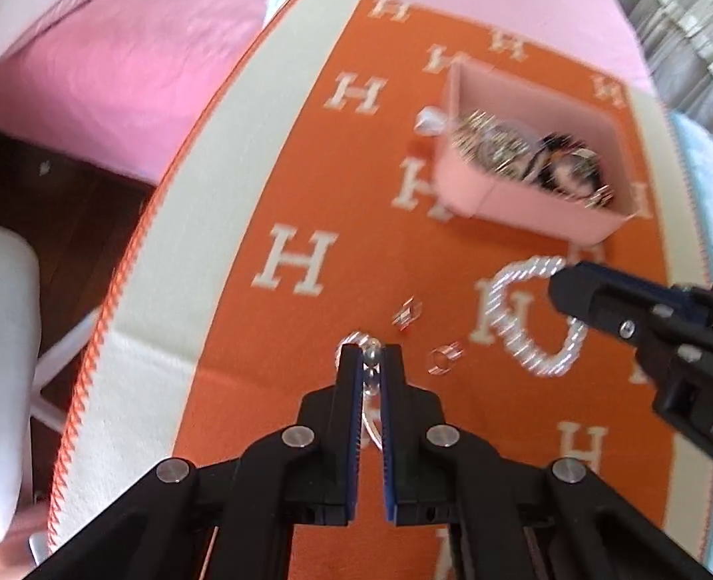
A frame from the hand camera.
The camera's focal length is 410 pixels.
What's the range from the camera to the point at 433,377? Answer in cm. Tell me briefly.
Measured from the camera, the point at 433,377 is 25.6 cm away.
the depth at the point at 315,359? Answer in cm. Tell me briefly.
Along the camera's viewing axis, the point at 315,359 is 25.1 cm out.
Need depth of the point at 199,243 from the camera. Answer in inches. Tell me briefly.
The point at 199,243 is at a depth of 10.6 in.
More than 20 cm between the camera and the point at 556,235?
Yes.
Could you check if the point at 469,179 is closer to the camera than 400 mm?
Yes.
